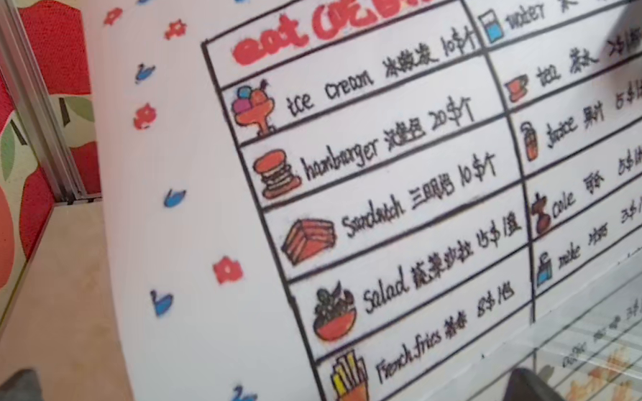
What's the camera's distance to the point at [615, 250]?
0.17m

What's the camera's distance to the point at [259, 17]?
0.13m

What's the camera's distance to the point at [10, 312]?
0.53m

What's the camera's distance to the point at [249, 326]?
0.12m

